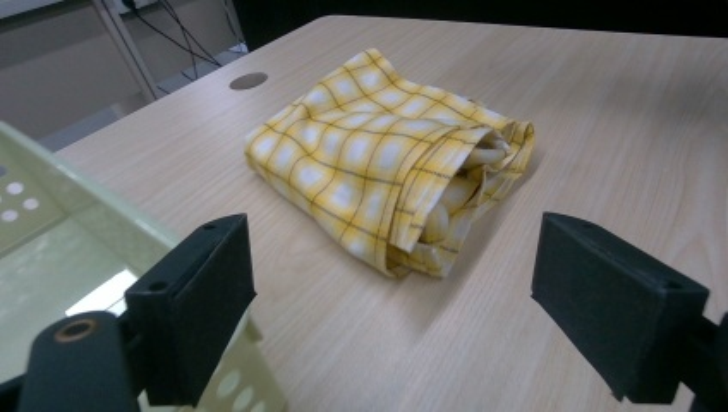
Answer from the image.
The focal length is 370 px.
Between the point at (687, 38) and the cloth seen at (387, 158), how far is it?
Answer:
about 40.1 cm
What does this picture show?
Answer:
A folded checked cloth lies on a light wood-look table between two black gripper jaws, with part of a pale green plastic basket at the left.
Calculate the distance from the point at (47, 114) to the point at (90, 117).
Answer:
about 26.7 cm
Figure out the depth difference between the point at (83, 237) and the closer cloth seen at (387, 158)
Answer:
about 6.4 cm
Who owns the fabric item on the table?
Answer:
The photo can't tell us who owns it.
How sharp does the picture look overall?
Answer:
Slightly soft and grainy
